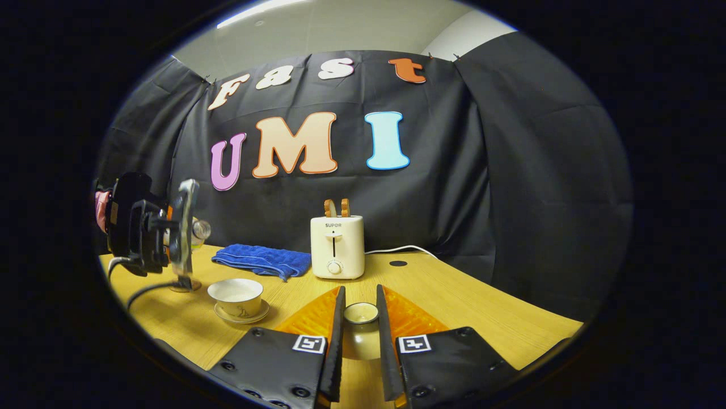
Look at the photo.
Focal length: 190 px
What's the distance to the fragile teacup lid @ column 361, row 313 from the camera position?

Maybe 4.3 inches.

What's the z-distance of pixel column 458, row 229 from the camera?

It's 26.8 inches away.

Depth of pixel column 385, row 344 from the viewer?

Somewhere near 2.5 inches.

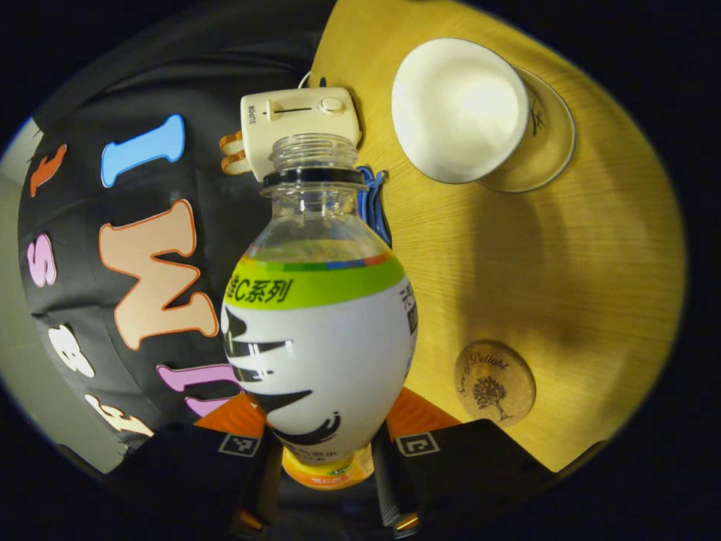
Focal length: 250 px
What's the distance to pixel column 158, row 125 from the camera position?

Maybe 14.8 inches.

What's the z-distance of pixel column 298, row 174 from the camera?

It's 2.9 inches away.

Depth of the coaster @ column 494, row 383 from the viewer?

Somewhere near 6.1 inches.

